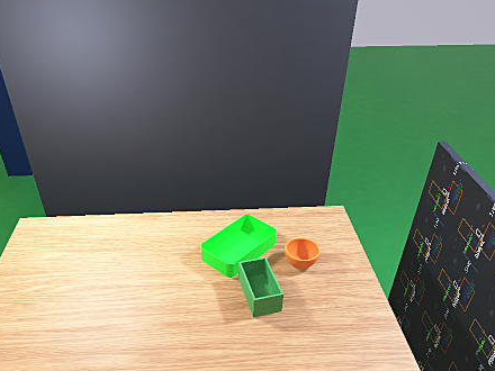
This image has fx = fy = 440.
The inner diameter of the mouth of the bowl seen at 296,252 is 2.9 inches.
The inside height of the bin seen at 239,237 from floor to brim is 1.6 inches.
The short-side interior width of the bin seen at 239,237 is 4.0 inches.
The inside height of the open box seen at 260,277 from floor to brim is 1.9 inches.
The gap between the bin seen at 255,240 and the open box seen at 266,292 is 0.5 inches.
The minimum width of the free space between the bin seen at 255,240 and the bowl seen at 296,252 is 1.7 inches.
